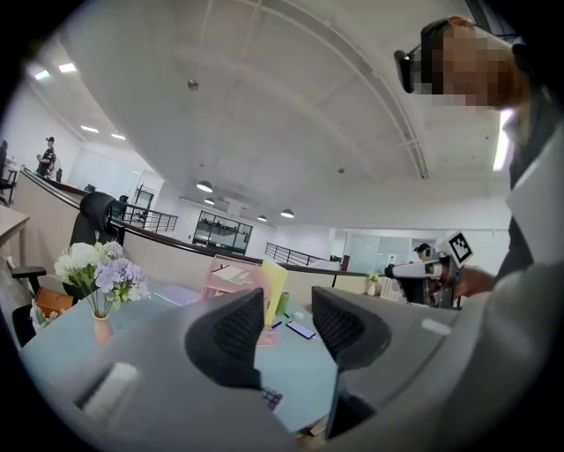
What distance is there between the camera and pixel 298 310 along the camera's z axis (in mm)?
846

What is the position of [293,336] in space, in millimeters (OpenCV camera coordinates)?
(49, 558, 537)

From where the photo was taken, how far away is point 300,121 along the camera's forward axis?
238.4 centimetres

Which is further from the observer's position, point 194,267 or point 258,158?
point 258,158

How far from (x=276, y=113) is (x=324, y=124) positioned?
1032 millimetres

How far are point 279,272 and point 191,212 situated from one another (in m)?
8.14

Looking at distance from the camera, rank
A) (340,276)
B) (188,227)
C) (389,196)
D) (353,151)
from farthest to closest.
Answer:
(188,227) > (389,196) > (353,151) > (340,276)

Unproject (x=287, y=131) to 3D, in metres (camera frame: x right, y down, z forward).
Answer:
(0.089, -2.143, 2.707)

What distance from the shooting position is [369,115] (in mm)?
1776

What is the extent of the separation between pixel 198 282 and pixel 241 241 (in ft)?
23.45

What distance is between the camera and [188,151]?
3.68m

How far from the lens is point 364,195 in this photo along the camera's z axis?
3764 mm

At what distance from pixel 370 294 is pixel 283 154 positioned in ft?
12.26

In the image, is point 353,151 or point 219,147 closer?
point 353,151

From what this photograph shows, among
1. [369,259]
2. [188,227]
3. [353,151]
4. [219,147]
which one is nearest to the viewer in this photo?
[353,151]

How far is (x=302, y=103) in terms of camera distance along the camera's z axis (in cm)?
196.0

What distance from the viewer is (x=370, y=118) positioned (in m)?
1.84

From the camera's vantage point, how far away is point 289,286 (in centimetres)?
104.8

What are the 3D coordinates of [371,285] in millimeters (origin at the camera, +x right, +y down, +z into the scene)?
(1289, 913, 1645)

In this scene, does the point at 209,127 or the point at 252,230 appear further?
the point at 252,230

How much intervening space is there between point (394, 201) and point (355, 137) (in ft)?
6.62

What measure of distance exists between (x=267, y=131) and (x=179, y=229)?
22.827 feet

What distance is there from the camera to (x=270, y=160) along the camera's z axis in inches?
149.28
